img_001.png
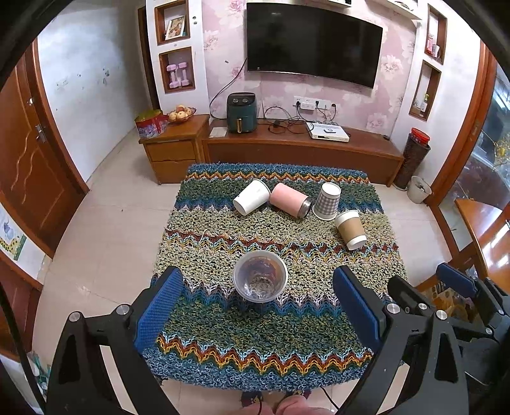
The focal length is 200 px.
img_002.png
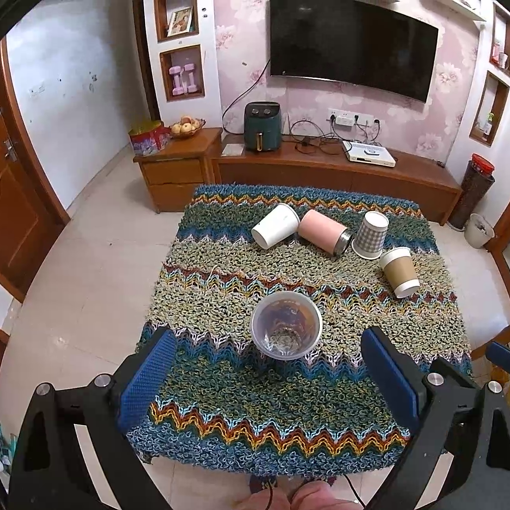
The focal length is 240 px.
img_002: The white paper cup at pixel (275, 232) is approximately 0.063 m in width.
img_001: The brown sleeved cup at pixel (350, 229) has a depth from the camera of 0.436 m.
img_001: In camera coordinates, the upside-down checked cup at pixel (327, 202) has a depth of 0.484 m.
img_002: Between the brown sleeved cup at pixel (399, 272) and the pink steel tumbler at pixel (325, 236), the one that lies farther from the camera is the pink steel tumbler.
